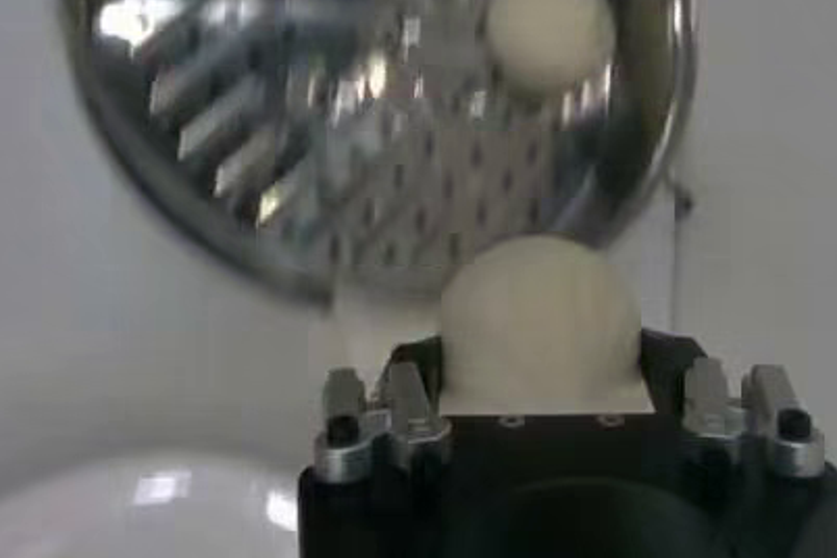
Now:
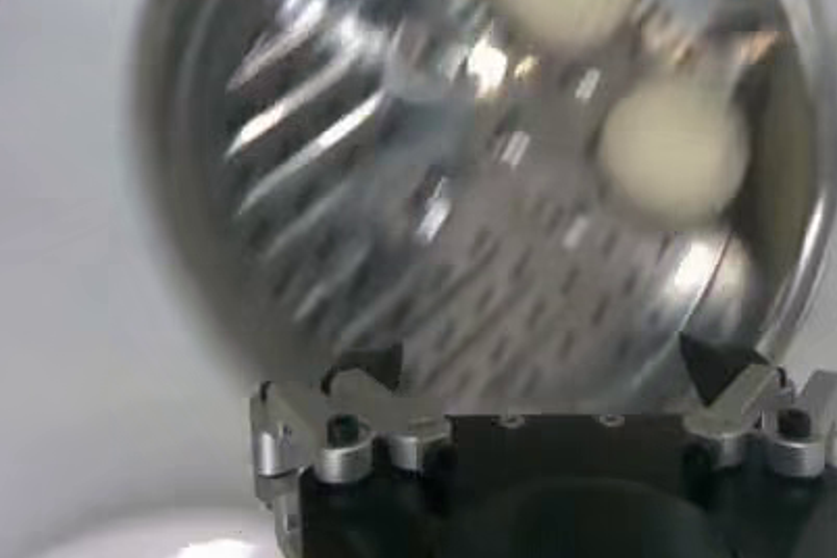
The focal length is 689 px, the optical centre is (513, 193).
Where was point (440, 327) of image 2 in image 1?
[365, 205]
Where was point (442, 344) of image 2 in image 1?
[368, 219]
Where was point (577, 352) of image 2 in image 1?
[493, 219]
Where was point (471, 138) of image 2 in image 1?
[368, 33]
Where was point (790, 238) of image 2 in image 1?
[660, 84]
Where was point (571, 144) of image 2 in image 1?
[460, 35]
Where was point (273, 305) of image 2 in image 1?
[200, 192]
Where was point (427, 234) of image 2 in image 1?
[340, 120]
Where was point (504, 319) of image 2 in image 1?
[422, 193]
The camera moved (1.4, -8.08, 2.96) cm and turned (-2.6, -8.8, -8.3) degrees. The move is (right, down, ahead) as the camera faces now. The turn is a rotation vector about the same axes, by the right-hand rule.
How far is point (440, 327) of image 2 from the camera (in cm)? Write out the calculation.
Same point in image 1: (365, 205)
Lens distortion: small
With the camera's turn undone = (365, 205) rotated by (2.6, 8.8, 8.3) degrees = (475, 160)
Shift in y = 160 - 327 = -167 px
Pixels from centre = 160 - 193 = -33 px
Depth = (focal length * move down - pixels from centre * move ahead) / shift = (689 * (-8.08) - (-33) * 2.96) / (-167) = (-5567.12 - (-97.68)) / (-167) = -5469.44 / (-167) = 32.8 cm
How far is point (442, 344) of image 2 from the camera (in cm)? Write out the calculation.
Same point in image 1: (368, 219)
Lens distortion: small
With the camera's turn undone = (368, 219) rotated by (2.6, 8.8, 8.3) degrees = (476, 174)
Shift in y = 174 - 344 = -170 px
Pixels from centre = 174 - 193 = -19 px
Depth = (focal length * move down - pixels from centre * move ahead) / shift = (689 * (-8.08) - (-19) * 2.96) / (-170) = (-5567.12 - (-56.24)) / (-170) = -5510.88 / (-170) = 32.4 cm
